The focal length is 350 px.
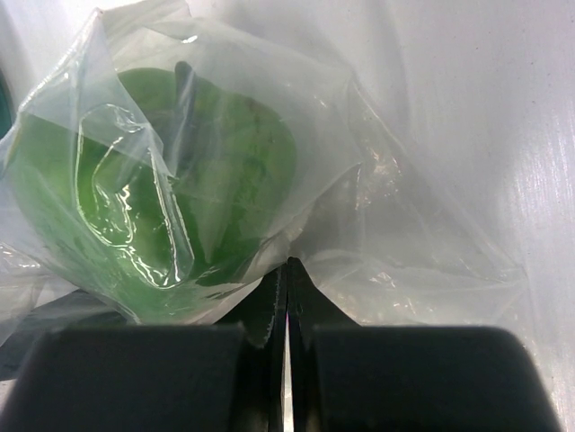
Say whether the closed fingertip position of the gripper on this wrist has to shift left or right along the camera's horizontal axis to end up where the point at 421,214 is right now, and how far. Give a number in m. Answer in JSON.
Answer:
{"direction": "right", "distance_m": 0.048}

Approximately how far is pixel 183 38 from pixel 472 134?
0.113 meters

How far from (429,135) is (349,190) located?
0.110 feet

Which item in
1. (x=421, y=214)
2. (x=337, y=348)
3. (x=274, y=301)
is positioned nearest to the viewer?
(x=337, y=348)

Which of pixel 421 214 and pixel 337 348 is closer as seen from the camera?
pixel 337 348

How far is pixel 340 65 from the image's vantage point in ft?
0.389

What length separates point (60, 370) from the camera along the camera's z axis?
0.104 ft

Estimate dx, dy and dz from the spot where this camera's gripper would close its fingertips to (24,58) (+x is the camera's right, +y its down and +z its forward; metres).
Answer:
(-0.134, -0.101, 0.028)

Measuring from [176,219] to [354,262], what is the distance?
72 millimetres

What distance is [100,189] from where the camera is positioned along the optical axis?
10.3cm

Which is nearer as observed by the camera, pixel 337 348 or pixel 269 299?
pixel 337 348

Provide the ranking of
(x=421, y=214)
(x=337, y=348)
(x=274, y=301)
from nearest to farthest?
(x=337, y=348) < (x=274, y=301) < (x=421, y=214)

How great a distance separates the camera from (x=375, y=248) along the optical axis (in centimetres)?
13.6

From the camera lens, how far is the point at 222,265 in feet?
0.367

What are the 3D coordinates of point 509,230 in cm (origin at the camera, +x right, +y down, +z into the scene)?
(7.2, 0.4, 11.5)

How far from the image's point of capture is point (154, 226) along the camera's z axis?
0.340ft

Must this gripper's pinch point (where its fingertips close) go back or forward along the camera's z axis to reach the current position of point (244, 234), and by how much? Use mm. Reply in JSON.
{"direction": "back", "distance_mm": 35}

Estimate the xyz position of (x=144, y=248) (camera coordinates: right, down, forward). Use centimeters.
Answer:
(-4.4, 0.9, 10.4)

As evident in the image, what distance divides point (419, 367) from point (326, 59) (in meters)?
0.112

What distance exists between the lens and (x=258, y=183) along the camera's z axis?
117 millimetres

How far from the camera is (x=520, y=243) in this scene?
11.5 centimetres

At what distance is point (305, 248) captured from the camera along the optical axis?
0.146 meters

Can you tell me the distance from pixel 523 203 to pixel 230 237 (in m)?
0.094

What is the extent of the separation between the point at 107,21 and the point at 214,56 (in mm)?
56

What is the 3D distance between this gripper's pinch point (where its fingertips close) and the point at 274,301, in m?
0.054

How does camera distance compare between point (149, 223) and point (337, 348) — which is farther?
point (149, 223)

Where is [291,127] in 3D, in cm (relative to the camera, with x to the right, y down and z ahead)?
(0.0, -3.4, 13.1)
